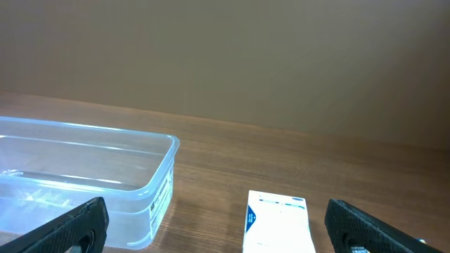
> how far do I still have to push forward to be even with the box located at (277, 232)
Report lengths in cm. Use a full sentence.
Along the tool axis, the box located at (277, 232) sits beyond the tool tip by 11.6 cm.
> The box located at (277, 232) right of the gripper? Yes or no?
yes
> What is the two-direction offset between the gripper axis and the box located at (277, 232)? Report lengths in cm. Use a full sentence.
The sideways and vertical offset from the gripper's axis to the box located at (277, 232) is 6.2 cm right and 15.1 cm down.
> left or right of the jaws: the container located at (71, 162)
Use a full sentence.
The container is positioned to the gripper's left.
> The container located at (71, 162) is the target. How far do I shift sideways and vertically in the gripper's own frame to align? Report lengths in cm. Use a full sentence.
The in-plane displacement from the gripper axis to the container located at (71, 162) amounts to 25.2 cm left and 13.9 cm down.
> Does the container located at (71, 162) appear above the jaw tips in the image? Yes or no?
Yes.
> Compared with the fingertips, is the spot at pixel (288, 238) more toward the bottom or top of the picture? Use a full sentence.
The spot at pixel (288, 238) is closer to the bottom edge than the fingertips.
